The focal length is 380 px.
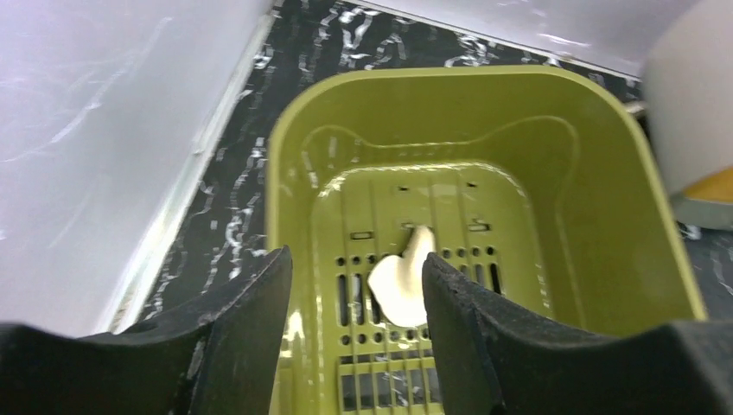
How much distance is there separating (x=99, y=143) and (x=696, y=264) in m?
0.62

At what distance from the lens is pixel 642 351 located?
0.04 metres

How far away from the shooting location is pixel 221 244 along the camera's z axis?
402mm

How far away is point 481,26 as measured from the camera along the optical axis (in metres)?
0.50

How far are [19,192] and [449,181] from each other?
1.215ft

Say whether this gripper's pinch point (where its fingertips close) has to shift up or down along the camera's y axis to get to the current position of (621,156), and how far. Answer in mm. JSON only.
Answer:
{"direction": "up", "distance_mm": 61}

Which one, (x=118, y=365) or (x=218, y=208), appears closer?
(x=118, y=365)

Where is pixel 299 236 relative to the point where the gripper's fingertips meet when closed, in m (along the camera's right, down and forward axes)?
(-0.055, 0.005, 0.205)

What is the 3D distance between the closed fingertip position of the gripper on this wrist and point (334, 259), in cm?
23.6

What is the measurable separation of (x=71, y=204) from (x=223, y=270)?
146 millimetres

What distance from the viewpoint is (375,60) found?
1.574ft

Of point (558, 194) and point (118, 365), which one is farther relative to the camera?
point (558, 194)

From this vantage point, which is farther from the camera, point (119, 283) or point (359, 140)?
point (119, 283)

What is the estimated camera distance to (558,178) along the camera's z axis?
0.35 meters

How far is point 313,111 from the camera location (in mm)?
282

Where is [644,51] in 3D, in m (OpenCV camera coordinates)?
(0.362, -0.203, 0.469)

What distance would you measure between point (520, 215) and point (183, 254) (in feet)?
1.20

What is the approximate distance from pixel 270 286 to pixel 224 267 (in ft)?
1.00

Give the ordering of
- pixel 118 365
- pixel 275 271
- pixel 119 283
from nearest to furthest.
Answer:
1. pixel 118 365
2. pixel 275 271
3. pixel 119 283

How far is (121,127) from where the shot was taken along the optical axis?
333 mm

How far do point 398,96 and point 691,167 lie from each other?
271 millimetres

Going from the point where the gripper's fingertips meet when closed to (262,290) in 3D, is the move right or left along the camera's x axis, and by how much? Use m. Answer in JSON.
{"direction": "left", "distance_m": 0.026}

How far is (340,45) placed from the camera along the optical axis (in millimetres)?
484

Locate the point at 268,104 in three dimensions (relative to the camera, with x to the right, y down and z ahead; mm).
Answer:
(-111, -130, 454)

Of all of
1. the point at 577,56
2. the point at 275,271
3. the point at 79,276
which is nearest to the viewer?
the point at 275,271

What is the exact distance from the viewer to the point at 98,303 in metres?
0.37

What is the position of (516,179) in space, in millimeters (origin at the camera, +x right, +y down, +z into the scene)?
(171, -35, 408)
